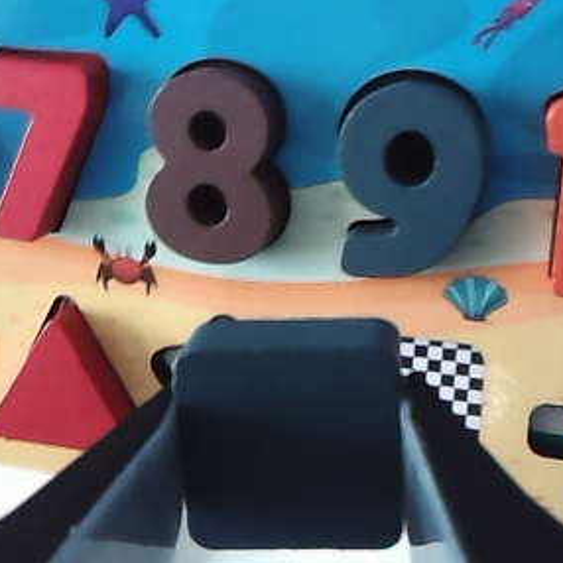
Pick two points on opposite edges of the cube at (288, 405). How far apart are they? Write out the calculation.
Actual size ≈ 3.0 cm
Opposite edges: (288, 321), (288, 548)
Size in the image = 548 − 321 = 227 px
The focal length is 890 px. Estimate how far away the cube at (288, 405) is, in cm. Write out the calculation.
Distance = focal length × actual size ÷ size in the image = 890 × 3.0 ÷ 227 = 11.8 cm
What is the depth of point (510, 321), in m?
0.20
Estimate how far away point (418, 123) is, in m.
0.18
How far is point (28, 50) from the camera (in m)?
0.21
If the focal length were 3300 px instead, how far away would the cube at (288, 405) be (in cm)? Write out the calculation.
Distance = focal length × actual size ÷ size in the image = 3300 × 3.0 ÷ 227 = 43.6 cm
